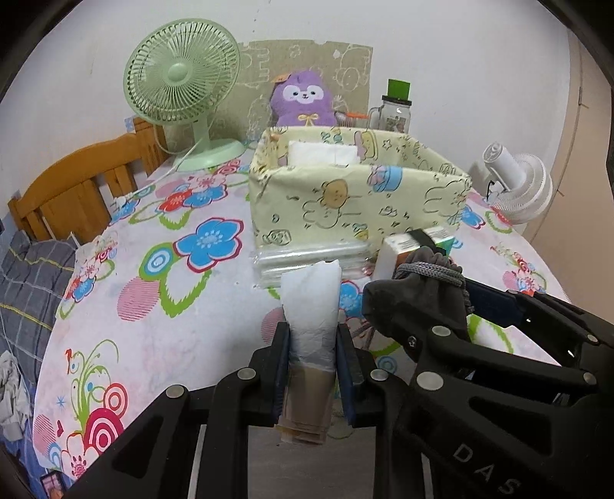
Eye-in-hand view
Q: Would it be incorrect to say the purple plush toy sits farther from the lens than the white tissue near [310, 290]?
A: no
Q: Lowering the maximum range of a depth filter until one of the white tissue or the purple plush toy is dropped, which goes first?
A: the purple plush toy
